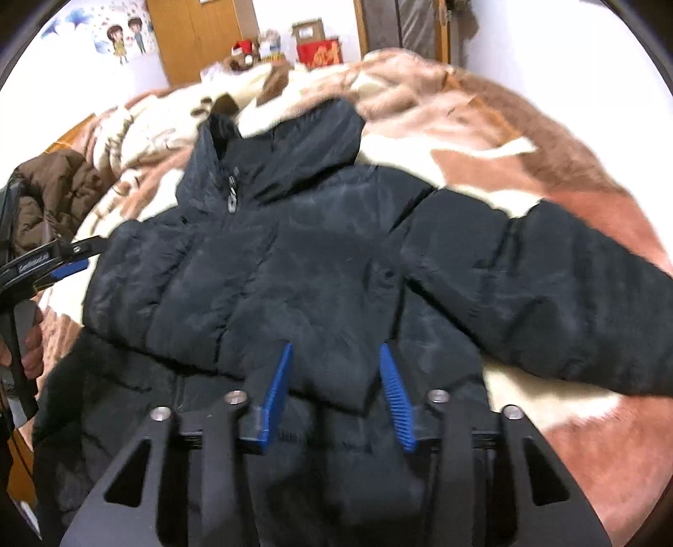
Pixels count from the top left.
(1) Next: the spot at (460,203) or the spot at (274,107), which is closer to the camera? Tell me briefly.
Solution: The spot at (460,203), I think.
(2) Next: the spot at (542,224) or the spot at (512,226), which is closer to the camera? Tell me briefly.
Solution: The spot at (542,224), I think.
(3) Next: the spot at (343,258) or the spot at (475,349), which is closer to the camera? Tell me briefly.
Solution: The spot at (475,349), I think.
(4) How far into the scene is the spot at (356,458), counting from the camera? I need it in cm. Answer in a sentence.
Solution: The camera is 12.7 cm from the spot at (356,458).
